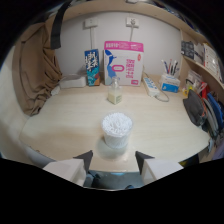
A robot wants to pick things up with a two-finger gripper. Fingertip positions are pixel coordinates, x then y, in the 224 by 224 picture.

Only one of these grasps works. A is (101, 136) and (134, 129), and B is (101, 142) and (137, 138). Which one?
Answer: A

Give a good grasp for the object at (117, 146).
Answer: [[100, 129], [134, 130]]

